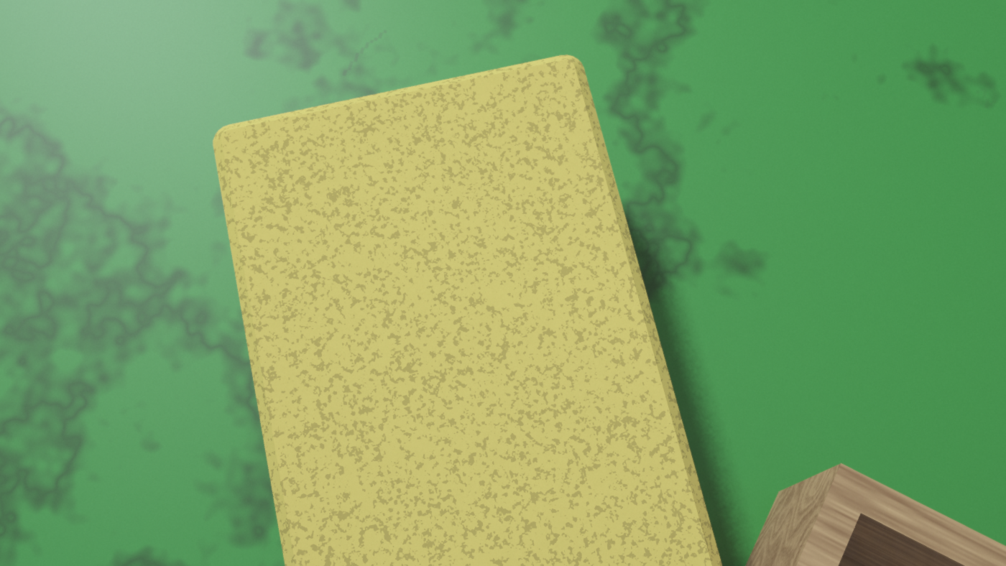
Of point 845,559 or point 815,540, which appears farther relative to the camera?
point 845,559

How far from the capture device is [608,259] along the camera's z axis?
7.83 inches

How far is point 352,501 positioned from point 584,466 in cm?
3.9

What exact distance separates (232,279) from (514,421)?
0.262 ft

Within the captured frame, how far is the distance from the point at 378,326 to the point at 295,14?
0.095m

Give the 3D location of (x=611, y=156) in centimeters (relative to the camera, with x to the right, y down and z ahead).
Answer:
(2.4, -2.8, 24.7)

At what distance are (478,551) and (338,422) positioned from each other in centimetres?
3.2

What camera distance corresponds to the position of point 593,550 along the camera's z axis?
7.27 inches

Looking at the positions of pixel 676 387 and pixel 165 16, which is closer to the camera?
pixel 676 387

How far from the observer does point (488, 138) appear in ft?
0.674

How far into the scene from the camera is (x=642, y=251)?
0.240 meters

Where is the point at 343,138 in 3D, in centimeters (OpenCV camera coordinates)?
(-2.9, -2.6, 20.5)

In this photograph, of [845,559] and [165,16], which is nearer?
[845,559]

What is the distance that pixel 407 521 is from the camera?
0.611ft

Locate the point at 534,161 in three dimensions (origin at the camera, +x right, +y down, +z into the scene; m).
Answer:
(0.006, -0.022, 0.204)

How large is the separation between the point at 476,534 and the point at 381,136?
0.240 ft

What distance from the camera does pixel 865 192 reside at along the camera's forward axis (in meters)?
0.244

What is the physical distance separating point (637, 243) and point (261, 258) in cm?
8.3

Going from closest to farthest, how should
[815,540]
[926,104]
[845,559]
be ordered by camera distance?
1. [815,540]
2. [845,559]
3. [926,104]

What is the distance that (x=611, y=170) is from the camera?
206mm

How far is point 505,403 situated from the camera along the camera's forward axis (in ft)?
0.629

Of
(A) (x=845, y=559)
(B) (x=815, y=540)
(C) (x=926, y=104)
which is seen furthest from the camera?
(C) (x=926, y=104)

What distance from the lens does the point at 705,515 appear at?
0.188 metres
